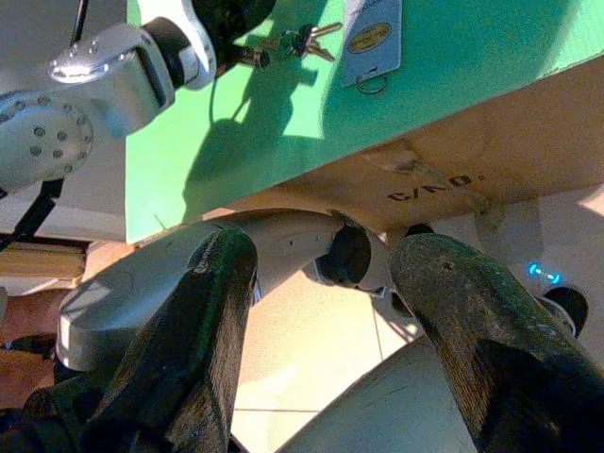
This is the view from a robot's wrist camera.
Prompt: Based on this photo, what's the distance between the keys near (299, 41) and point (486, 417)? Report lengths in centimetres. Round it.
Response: Looks like 33 cm.

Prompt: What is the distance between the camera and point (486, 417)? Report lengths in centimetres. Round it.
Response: It's roughly 7 cm from the lens.

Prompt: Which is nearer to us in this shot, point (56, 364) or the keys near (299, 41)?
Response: I'd say point (56, 364).

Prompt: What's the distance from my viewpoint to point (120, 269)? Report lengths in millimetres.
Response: Looks like 288 mm.

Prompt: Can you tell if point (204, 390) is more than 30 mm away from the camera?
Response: Yes

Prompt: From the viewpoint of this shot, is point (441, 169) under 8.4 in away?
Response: No

